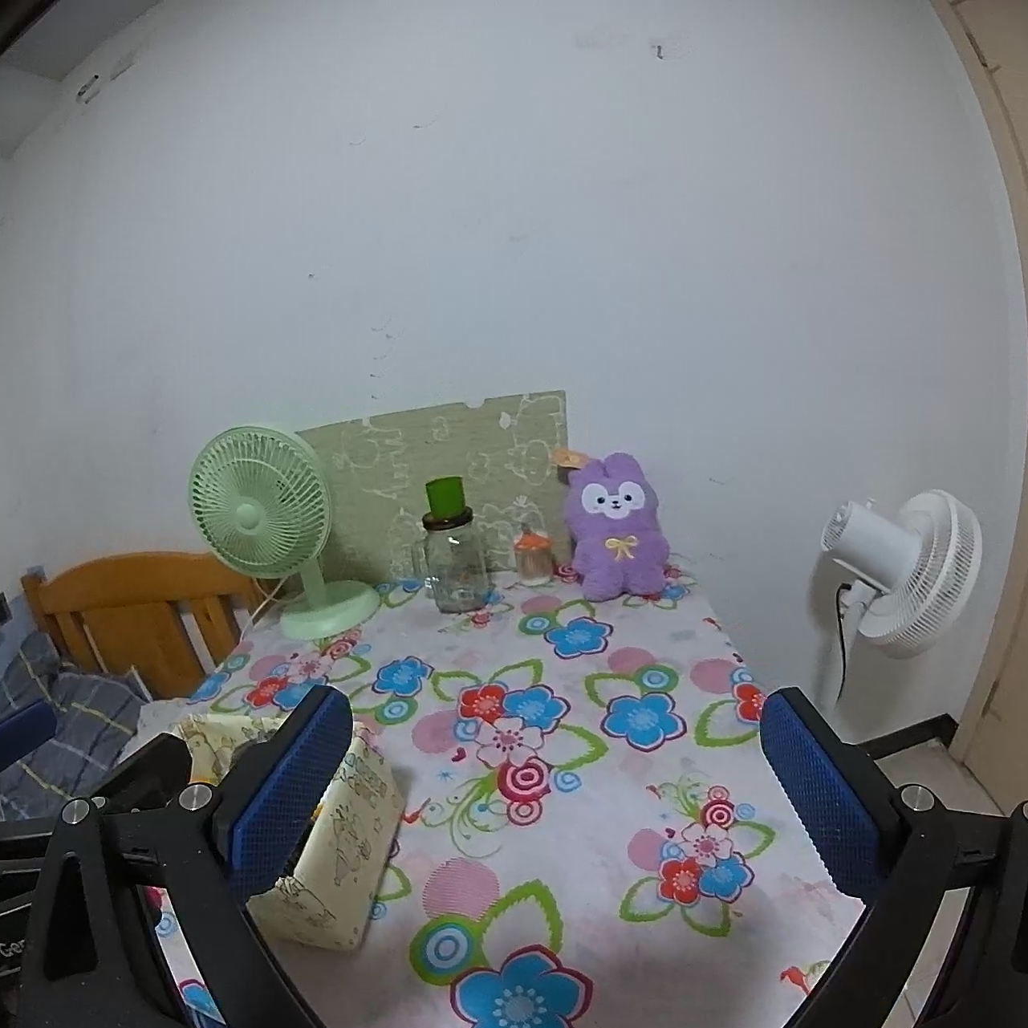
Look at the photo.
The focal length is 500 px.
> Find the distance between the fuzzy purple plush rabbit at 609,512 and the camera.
69.4 centimeters
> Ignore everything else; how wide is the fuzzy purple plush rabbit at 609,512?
12.4 centimeters
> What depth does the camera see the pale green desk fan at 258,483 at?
53.9 centimeters
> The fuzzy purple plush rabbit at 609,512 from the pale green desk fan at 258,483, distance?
47.7 centimeters
